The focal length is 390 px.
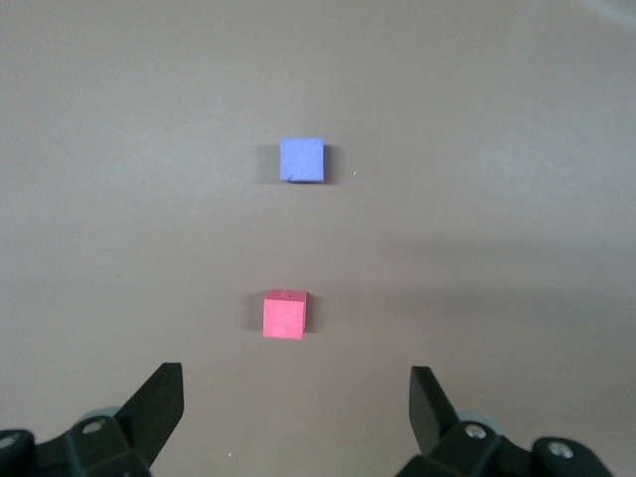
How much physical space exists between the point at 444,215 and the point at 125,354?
0.582 m

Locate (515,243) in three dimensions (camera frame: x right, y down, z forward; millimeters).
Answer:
(311, 2, 615)

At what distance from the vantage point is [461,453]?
0.096 meters

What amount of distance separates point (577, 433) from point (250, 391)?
559mm

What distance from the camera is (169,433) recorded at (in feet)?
0.452

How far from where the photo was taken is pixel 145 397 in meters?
0.124

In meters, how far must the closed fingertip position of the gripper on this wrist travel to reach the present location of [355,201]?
0.472

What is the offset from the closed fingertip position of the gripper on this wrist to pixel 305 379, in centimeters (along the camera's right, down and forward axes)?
(-1.6, 16.9, 48.7)

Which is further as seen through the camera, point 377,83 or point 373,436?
point 373,436

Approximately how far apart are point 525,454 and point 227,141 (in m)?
0.587

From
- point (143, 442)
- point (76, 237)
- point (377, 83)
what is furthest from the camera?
point (76, 237)

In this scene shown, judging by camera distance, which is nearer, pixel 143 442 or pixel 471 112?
pixel 143 442

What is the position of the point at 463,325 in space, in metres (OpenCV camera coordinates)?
(0.234, 0.136, 0.632)

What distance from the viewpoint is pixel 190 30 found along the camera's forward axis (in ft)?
1.936

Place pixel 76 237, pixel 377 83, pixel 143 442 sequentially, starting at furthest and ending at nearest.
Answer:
pixel 76 237 → pixel 377 83 → pixel 143 442

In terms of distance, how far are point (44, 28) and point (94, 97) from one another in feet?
0.415

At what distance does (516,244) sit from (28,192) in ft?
2.618

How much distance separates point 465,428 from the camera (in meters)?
0.106

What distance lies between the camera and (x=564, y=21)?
57.4cm

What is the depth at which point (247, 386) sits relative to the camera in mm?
656

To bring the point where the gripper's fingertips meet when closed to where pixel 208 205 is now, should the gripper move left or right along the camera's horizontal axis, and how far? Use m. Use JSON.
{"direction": "left", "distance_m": 0.172}

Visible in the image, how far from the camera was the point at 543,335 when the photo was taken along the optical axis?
0.630 m

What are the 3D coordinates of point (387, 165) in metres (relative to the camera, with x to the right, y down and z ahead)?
(0.104, -0.122, 0.606)

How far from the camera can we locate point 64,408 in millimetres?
669

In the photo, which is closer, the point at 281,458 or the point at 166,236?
the point at 166,236

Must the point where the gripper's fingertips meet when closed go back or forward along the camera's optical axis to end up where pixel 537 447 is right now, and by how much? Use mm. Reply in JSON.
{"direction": "back", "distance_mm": 67}

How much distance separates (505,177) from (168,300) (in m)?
0.582
